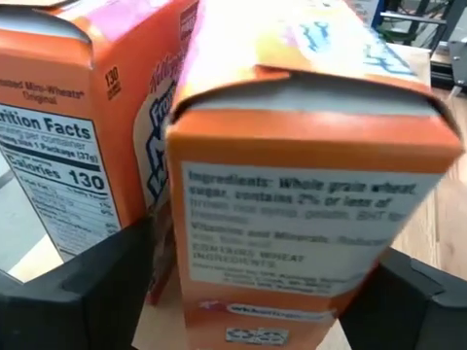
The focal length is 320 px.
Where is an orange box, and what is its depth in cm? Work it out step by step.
Position in the image: (314, 146)
Edges: (170, 175), (442, 175)
Apparent size = 442 - 170 = 272 px
Real size ~ 3.8 cm
Distance = focal length * real size / apparent size = 320 * 3.8 / 272 = 4.5 cm
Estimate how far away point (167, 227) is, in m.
0.123
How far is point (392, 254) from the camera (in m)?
0.077
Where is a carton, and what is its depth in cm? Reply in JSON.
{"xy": [67, 64], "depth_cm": 6.2}
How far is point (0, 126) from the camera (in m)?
0.082
